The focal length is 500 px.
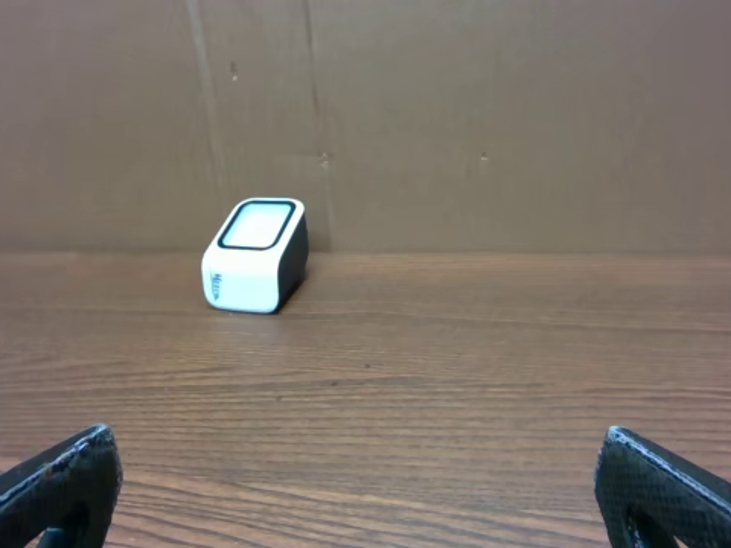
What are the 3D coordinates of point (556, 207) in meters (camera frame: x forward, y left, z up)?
(0.588, -0.226, 0.078)

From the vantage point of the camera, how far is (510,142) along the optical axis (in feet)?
1.865

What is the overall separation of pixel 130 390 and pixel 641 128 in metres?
0.578

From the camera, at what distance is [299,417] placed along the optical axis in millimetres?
375

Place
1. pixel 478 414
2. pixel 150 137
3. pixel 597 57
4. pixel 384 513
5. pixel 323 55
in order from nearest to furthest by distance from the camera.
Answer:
pixel 384 513
pixel 478 414
pixel 597 57
pixel 323 55
pixel 150 137

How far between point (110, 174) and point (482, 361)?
0.565m

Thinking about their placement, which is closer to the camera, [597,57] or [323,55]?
[597,57]

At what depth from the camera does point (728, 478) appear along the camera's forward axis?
30.2 cm

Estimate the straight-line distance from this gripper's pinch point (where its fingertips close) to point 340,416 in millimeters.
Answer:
290

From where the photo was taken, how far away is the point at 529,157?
1.876ft

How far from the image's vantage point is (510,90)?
1.794 ft

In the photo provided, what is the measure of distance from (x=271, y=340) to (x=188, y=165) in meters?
0.310

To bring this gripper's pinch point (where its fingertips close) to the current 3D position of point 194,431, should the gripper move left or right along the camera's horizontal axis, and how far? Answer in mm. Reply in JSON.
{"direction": "left", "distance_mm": 127}

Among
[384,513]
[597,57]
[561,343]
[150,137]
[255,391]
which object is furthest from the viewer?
[150,137]

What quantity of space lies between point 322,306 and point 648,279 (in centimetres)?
35.0

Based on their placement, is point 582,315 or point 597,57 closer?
point 582,315

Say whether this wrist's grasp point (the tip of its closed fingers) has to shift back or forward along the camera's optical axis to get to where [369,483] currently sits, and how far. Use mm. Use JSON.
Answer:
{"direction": "forward", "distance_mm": 221}

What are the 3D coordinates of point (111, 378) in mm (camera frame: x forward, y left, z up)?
(436, 227, -94)

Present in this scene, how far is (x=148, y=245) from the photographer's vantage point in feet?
2.343

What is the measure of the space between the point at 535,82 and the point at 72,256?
664 millimetres

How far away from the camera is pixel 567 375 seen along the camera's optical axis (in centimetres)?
40.0

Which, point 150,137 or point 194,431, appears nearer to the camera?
point 194,431

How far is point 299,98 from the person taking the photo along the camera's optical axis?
23.26 inches

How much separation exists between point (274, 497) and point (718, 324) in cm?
41.0

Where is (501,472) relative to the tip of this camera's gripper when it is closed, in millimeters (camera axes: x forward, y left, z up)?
(222, -89, -93)

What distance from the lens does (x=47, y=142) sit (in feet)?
2.224

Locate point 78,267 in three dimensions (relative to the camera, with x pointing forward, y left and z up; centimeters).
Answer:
(67.4, 39.9, 0.9)
